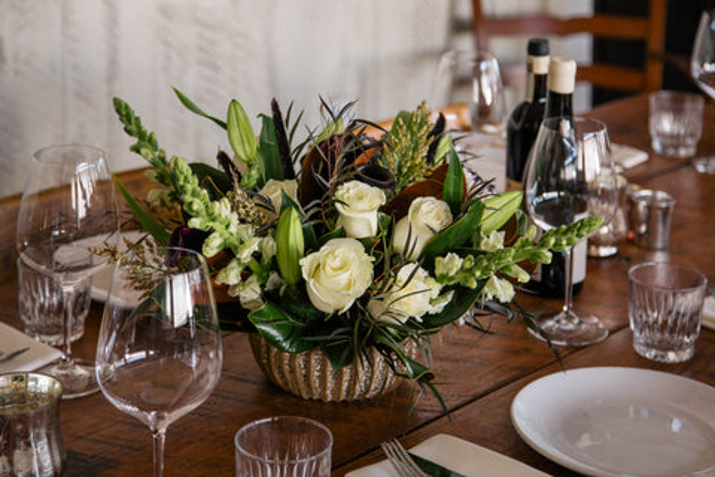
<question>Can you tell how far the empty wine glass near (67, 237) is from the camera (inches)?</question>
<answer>56.8 in</answer>
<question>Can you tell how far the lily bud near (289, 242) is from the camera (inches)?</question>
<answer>51.8 in</answer>
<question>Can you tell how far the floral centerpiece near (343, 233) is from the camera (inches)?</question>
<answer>52.9 in</answer>
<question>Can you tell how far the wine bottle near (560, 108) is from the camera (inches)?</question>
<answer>65.8 in</answer>
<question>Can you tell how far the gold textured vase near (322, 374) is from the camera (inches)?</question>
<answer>55.3 in</answer>
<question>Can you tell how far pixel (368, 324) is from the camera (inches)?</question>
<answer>53.0 in</answer>
